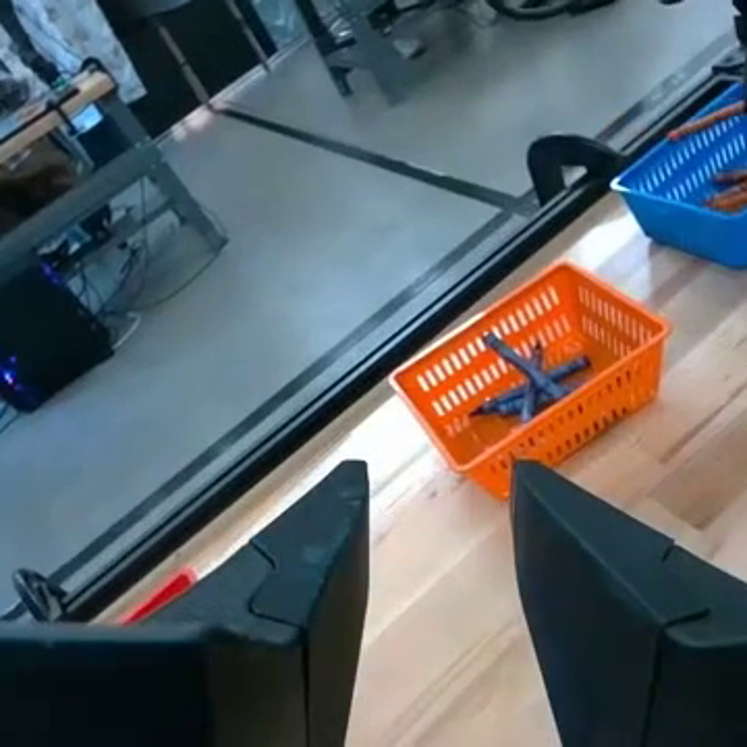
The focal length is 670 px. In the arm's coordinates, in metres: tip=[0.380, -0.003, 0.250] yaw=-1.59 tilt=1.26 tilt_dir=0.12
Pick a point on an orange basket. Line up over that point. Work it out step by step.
Orange basket: at (563, 312)
Where the gripper would land: below the picture
Error right in the picture ~ 0.031 m
Error up in the picture ~ 0.334 m
Picture right, in the arm's axes = (cos(yaw), sin(yaw)) = (cos(-1.59), sin(-1.59)) = (-0.019, -1.000)
Picture up, in the arm's axes = (-sin(yaw), cos(yaw)) = (1.000, -0.019)
Move = error right * picture right + error up * picture up = 0.031 * (-0.019, -1.000) + 0.334 * (1.000, -0.019) = (0.333, -0.037) m
New position = tip + move = (0.380, -0.003) + (0.333, -0.037) = (0.713, -0.040) m
Distance to move = sqrt(0.333**2 + (-0.037)**2) = 0.335 m
Lined up already (within 0.02 m)? 0.335 >= 0.02, so no
